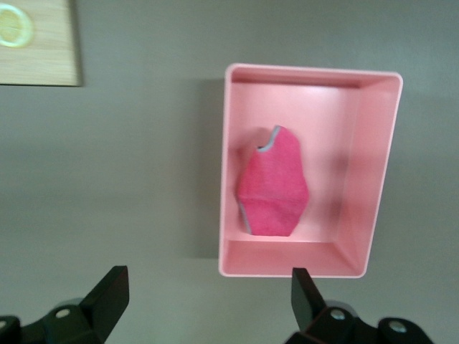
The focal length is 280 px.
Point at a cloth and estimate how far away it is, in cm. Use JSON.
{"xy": [272, 188], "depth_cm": 46.7}
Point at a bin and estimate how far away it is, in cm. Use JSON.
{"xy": [310, 72], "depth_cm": 39.3}
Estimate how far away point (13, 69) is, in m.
0.433
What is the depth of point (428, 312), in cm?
59.4
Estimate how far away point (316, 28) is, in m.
0.445
